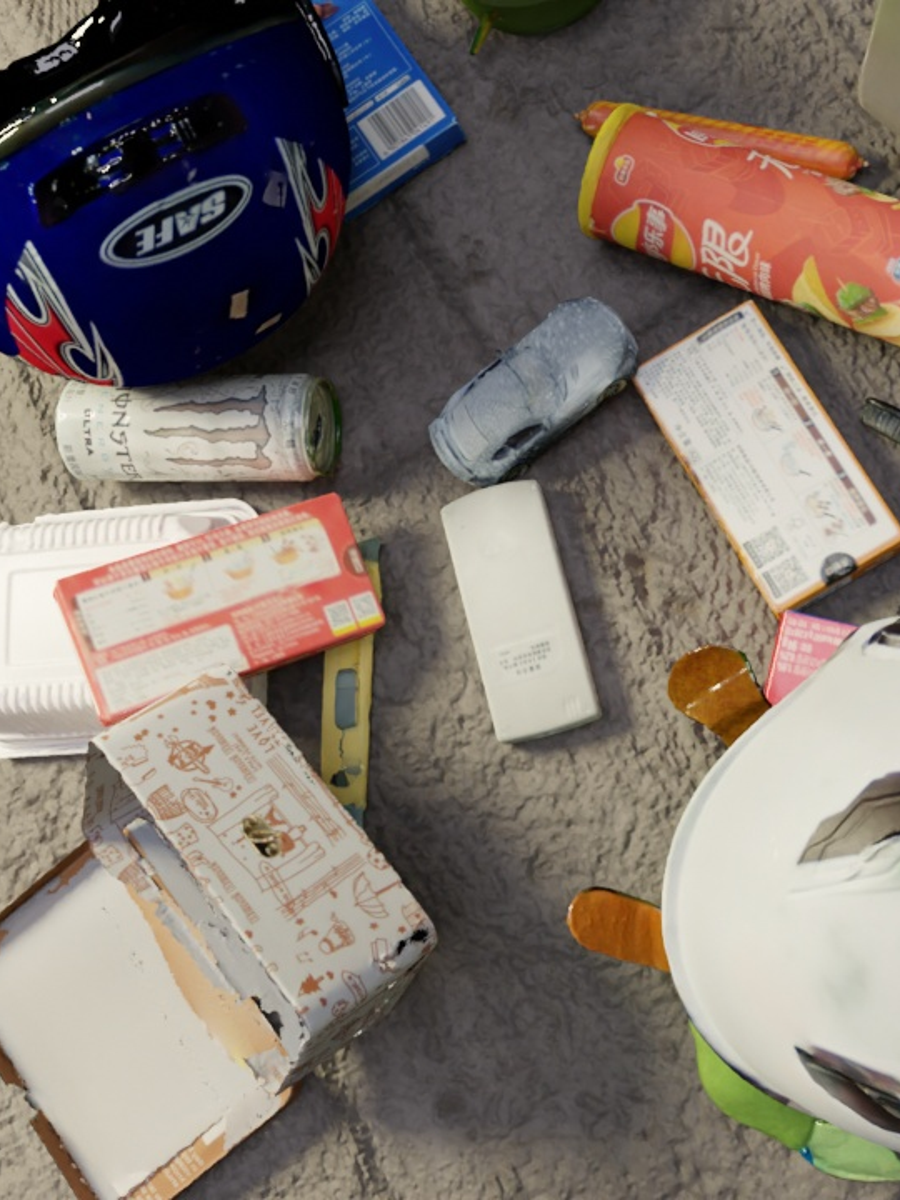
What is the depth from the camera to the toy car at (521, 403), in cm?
80.5
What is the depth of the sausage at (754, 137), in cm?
82.8
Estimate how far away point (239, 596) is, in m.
0.77
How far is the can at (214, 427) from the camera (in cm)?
83.7
